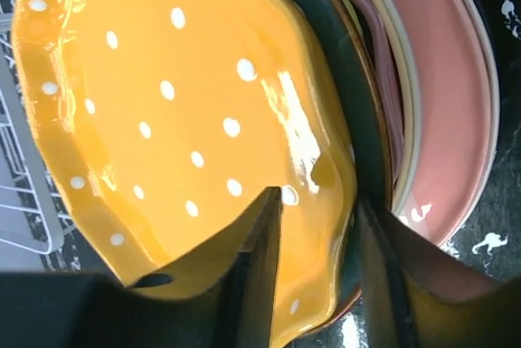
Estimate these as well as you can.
Input: The yellow plate @ (177, 82) stays put; if you carried the pink plate @ (457, 115) there, would you move it right or left across the image?
Output: left
Input: Looking at this image, if the gripper moves 10 centimetres forward, will the fingertips travel beyond the pink plate @ (457, 115)? Answer yes or no.
Output: Yes.
